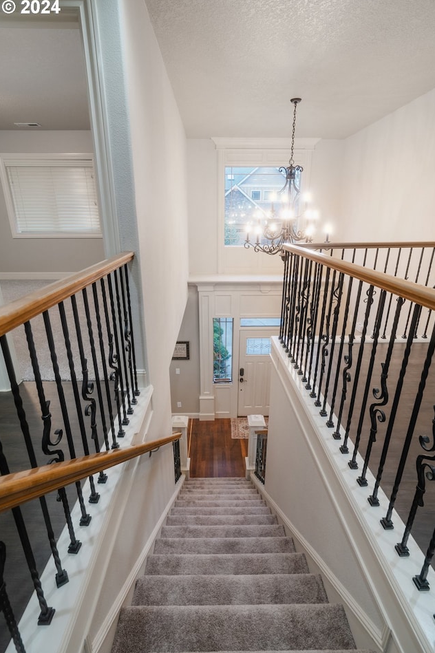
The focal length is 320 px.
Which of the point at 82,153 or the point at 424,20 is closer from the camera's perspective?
the point at 424,20

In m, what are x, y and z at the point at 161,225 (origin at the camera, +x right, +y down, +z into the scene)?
(-0.50, -0.90, 2.79)

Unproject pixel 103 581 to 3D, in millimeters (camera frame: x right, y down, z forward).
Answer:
(-460, 1033, 1278)

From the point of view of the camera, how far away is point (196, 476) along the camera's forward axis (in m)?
5.50

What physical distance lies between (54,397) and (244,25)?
310cm

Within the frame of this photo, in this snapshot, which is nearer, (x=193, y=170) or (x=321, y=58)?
(x=321, y=58)

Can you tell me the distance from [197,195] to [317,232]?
2.34m

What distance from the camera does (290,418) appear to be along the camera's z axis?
2.46m

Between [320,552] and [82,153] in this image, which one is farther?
[82,153]

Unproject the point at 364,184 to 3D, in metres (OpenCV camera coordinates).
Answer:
(2.30, -2.23, 4.93)

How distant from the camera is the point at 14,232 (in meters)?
4.95

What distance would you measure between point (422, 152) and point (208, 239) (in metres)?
3.43

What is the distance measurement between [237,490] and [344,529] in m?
3.19

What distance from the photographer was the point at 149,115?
2292mm

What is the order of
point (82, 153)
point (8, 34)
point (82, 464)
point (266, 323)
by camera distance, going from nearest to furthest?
point (82, 464) < point (8, 34) < point (82, 153) < point (266, 323)

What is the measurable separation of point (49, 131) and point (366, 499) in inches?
230

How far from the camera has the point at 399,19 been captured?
91.8 inches

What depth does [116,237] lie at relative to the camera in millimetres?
1933

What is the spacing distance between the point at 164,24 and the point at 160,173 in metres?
1.01

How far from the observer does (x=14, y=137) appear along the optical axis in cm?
466

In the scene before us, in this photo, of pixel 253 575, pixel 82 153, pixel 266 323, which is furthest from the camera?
pixel 266 323

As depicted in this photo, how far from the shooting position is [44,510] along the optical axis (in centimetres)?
99

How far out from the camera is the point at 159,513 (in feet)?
8.98
